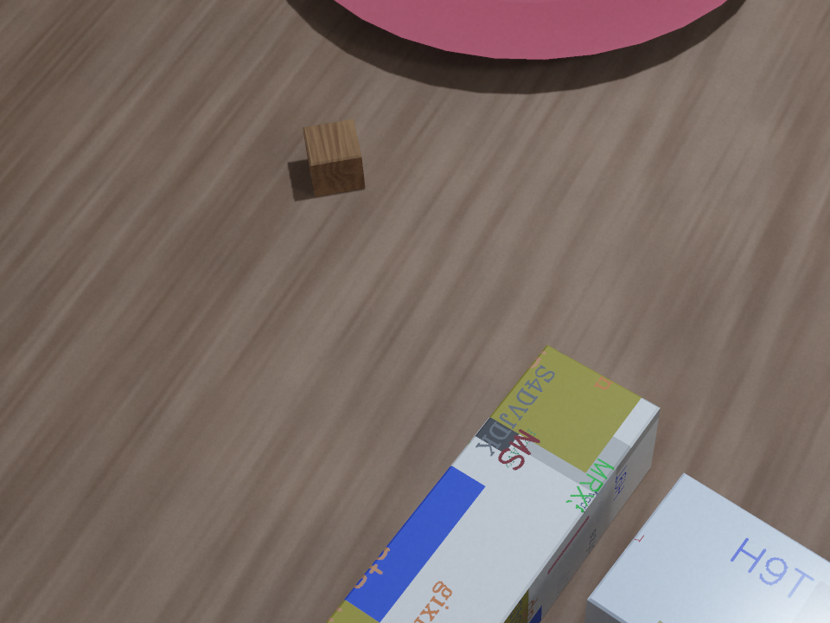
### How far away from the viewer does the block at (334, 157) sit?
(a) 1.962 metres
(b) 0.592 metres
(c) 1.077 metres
b

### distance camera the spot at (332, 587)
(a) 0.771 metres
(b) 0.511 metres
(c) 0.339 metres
b

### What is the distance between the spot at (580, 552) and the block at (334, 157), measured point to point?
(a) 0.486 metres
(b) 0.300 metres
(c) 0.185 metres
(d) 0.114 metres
c

